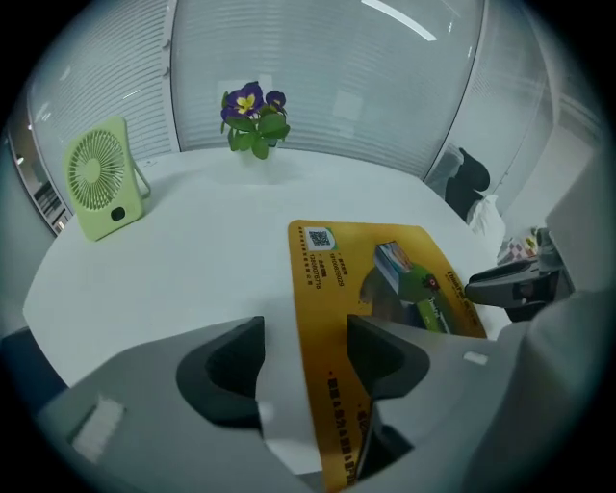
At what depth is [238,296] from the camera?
11.0cm

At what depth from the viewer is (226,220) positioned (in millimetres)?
163

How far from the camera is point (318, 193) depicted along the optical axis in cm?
23.6

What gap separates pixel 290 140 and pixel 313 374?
21.09 inches

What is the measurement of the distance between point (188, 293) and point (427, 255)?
29.3 cm

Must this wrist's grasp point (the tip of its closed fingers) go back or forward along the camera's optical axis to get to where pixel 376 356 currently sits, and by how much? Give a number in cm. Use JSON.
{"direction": "back", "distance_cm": 5.2}

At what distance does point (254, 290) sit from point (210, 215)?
0.123m

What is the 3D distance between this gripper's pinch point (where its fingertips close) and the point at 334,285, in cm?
3.1

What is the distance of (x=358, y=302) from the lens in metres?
0.122

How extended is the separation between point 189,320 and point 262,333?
64 mm

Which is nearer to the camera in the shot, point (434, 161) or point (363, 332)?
point (363, 332)

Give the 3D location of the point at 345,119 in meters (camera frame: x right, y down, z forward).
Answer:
(0.117, -0.404, 0.374)

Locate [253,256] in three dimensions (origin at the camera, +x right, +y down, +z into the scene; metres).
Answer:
(-0.054, 0.011, 0.137)

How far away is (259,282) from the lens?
12.1cm

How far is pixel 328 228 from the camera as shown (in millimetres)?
180

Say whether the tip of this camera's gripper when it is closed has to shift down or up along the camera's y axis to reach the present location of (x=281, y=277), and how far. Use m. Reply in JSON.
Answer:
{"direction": "up", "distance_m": 0.024}

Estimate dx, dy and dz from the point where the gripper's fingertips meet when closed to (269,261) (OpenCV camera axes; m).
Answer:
(-0.045, -0.038, 0.027)

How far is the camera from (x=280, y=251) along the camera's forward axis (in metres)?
0.146

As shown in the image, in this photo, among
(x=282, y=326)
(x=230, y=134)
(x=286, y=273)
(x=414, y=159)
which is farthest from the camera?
(x=414, y=159)

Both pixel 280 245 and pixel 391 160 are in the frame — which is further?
pixel 391 160

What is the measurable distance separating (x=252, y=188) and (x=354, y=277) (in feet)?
0.660

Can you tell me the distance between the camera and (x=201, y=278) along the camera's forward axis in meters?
0.112

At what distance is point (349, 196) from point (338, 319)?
0.205 metres

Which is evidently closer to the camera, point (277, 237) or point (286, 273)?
point (286, 273)

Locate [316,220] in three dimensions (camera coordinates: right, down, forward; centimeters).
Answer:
(1.0, -3.2, 18.7)

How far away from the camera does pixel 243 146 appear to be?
0.148 metres

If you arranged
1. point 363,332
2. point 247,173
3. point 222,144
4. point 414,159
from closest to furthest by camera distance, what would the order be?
point 363,332, point 247,173, point 222,144, point 414,159
